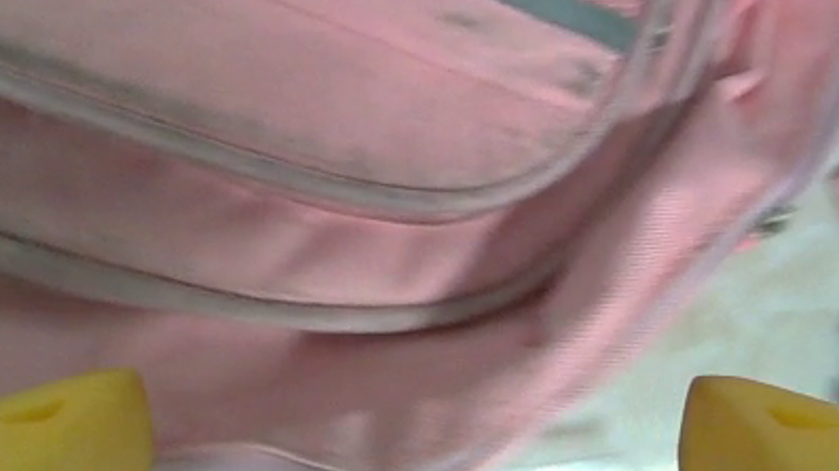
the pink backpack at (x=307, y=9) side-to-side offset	2.0 centimetres left.
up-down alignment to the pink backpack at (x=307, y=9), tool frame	2.2 centimetres up.
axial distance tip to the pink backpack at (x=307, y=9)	7.7 centimetres.
